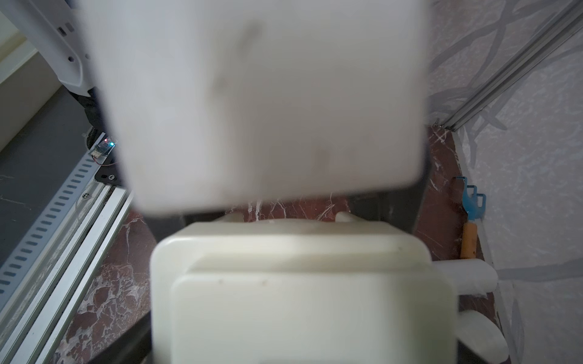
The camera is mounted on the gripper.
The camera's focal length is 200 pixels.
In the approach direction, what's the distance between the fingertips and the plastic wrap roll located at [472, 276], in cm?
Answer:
Approximately 18.9 cm
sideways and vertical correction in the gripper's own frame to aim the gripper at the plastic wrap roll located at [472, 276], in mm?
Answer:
Right by 324 mm / down by 204 mm
